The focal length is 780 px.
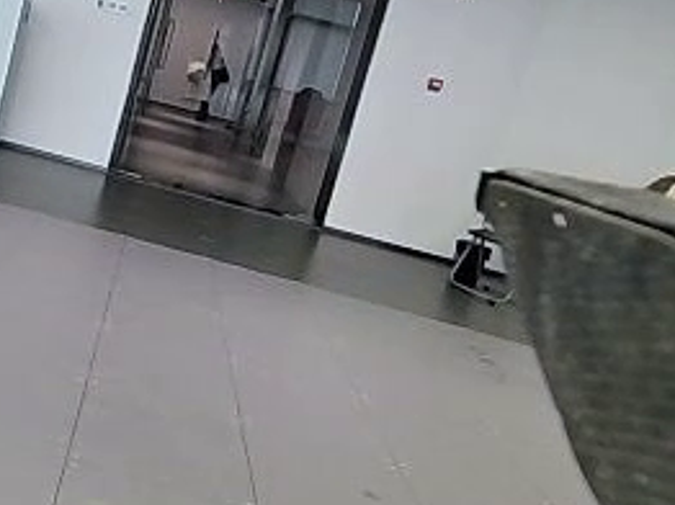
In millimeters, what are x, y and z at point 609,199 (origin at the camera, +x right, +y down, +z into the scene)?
(25, -5, 82)

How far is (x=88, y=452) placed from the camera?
199.3cm

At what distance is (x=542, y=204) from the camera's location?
0.288ft

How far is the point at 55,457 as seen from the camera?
191.1 cm

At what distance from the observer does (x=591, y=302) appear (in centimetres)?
8.2

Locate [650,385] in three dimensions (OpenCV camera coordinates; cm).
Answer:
(2.6, 1.1, 7.7)

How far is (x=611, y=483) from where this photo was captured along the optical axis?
8.4 cm

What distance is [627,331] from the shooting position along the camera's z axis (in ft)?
0.26

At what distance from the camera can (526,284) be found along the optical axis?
0.09 metres

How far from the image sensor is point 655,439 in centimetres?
7.7

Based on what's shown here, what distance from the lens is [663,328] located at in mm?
74
